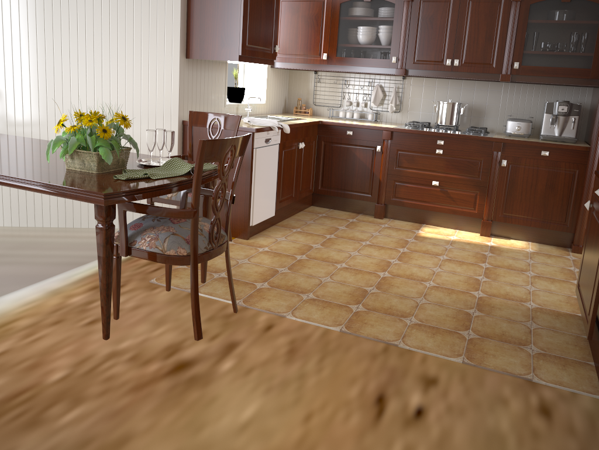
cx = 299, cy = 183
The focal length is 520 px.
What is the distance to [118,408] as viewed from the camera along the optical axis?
1.81 metres

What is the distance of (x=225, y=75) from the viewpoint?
4.25m

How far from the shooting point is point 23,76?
353cm

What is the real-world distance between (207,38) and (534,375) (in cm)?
285

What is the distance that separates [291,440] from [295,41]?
3782mm

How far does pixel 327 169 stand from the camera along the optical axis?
4753 mm

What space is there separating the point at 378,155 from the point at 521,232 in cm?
133

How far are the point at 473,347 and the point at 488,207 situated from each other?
204cm

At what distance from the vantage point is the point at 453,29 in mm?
4248

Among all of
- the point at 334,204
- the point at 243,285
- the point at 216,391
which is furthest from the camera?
the point at 334,204

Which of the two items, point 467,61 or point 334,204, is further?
point 334,204

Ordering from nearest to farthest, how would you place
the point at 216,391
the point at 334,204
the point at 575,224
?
the point at 216,391
the point at 575,224
the point at 334,204

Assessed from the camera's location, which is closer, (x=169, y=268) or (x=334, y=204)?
(x=169, y=268)

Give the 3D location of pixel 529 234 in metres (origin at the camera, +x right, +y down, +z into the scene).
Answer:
(1.85, 0.41, 4.17)

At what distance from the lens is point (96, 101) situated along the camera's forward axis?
11.9ft

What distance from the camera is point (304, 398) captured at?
194cm

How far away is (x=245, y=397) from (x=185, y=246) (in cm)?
60

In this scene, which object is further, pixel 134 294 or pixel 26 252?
pixel 26 252

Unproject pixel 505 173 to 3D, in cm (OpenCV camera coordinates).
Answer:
(165, -8, 415)

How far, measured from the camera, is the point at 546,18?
13.0 ft

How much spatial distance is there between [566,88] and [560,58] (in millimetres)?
515

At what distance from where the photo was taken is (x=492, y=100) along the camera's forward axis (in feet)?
15.2

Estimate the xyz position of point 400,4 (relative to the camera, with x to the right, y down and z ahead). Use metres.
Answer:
(0.86, -1.52, 4.38)
